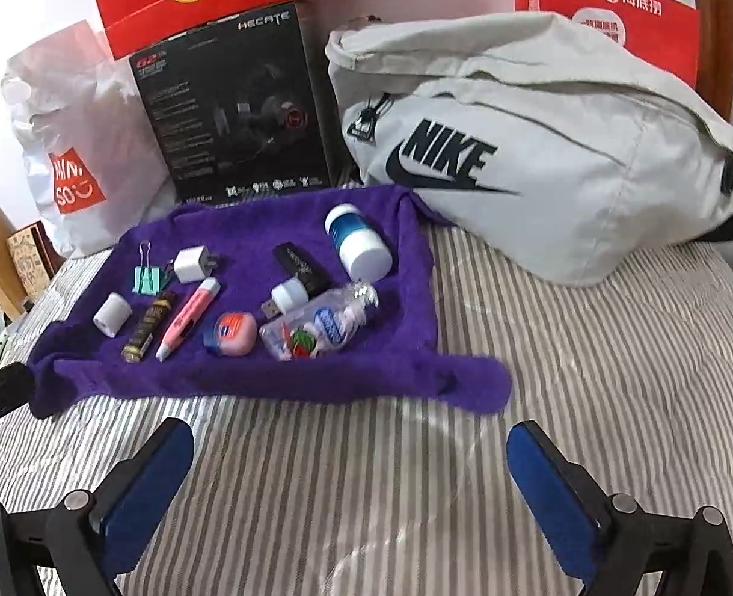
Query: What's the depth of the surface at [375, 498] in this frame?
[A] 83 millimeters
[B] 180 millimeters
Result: [B]
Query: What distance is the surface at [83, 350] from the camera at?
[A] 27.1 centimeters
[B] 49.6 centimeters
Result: [A]
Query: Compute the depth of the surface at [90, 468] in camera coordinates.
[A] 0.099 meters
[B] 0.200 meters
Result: [B]
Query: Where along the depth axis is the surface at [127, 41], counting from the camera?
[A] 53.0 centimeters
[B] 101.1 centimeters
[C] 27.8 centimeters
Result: [C]
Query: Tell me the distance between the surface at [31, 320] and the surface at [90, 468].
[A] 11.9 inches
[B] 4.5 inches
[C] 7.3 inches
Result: [A]
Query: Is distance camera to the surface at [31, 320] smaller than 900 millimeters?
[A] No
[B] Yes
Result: [B]
